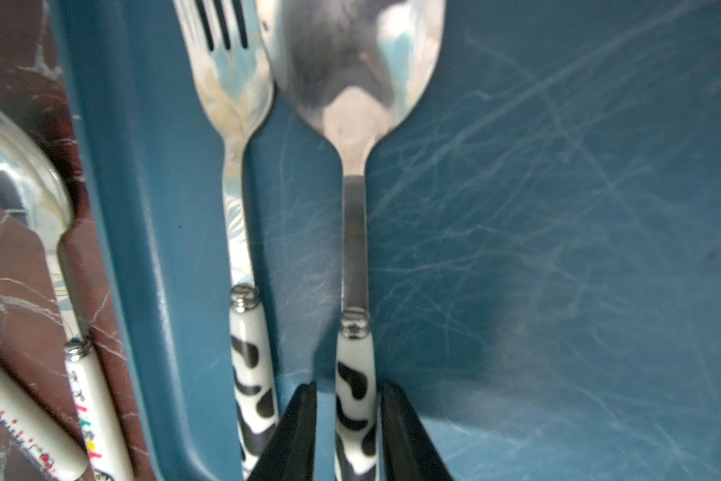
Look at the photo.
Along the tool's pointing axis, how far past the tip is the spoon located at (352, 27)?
1.1 cm

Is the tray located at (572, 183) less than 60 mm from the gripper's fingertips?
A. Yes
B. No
B.

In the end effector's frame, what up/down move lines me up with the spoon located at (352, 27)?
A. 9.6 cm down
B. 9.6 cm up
B.

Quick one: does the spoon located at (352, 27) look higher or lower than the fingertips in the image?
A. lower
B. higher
B.

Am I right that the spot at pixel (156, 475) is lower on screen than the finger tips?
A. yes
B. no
A.

